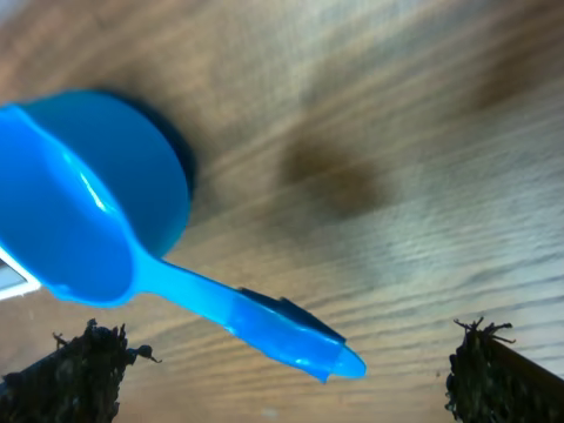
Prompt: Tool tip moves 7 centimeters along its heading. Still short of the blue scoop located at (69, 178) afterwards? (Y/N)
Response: Y.

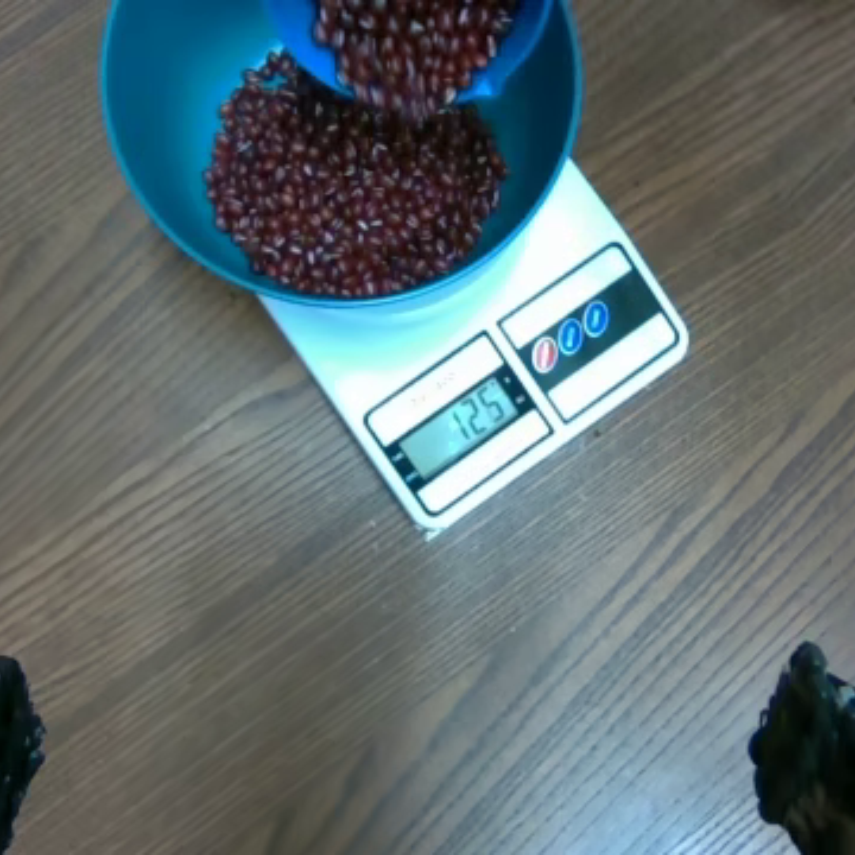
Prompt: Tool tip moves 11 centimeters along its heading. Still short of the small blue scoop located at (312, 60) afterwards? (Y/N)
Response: Y.

